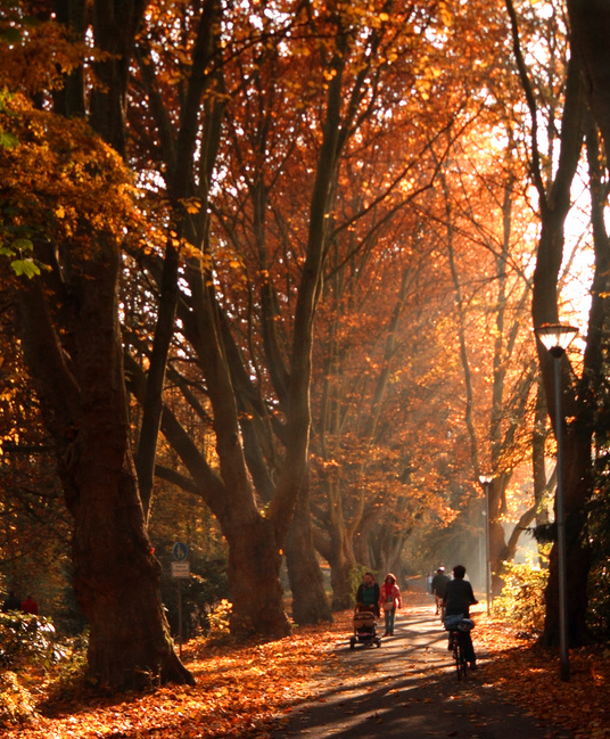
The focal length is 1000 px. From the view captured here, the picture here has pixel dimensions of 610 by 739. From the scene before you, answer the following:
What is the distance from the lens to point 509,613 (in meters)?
27.1

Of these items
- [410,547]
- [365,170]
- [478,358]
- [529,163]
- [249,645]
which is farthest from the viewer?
[410,547]

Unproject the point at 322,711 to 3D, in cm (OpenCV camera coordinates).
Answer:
(22, 434, 1253)

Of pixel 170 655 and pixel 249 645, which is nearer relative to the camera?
pixel 170 655

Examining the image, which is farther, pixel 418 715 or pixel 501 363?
pixel 501 363

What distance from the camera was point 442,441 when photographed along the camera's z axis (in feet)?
141

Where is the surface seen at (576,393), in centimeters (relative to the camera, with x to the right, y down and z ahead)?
(447, 39, 1630)

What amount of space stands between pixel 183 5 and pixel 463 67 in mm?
6244

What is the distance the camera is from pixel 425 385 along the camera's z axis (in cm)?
4254

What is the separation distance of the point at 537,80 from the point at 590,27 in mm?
8921

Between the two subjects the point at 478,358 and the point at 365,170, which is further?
the point at 478,358

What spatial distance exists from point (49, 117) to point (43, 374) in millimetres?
4606

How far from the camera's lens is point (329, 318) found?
31254 mm

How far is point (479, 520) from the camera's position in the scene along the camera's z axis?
207 ft

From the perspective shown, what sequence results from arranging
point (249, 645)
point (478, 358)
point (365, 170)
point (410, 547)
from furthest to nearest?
point (410, 547) → point (478, 358) → point (365, 170) → point (249, 645)

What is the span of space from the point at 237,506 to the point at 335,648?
382cm

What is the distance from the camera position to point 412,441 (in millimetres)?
42220

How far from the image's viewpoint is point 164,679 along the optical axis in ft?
45.8

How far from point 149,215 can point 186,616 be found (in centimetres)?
2556

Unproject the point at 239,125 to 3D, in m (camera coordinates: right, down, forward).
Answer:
(-1.56, -5.84, 24.55)

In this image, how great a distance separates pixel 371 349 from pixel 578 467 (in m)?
20.8

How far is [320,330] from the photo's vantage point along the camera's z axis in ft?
107

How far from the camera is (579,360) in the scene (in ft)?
72.3
